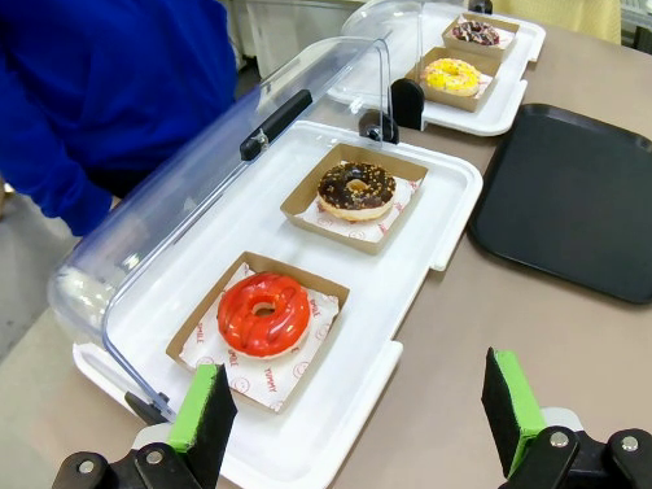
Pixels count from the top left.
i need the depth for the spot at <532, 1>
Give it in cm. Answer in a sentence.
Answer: The spot at <532, 1> appears at a camera distance of 148.8 cm.
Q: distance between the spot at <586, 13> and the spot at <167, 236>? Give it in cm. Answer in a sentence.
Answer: Going straight from the spot at <586, 13> to the spot at <167, 236> covers 172.1 cm.
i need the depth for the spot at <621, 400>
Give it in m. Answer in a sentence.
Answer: The spot at <621, 400> has a depth from the camera of 0.380 m.
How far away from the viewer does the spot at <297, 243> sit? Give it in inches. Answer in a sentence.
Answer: The spot at <297, 243> has a depth from the camera of 21.4 in.
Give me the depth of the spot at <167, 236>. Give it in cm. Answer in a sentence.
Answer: Measured from the camera, the spot at <167, 236> is 31.8 cm away.
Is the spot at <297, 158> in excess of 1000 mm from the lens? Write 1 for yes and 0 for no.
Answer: 0
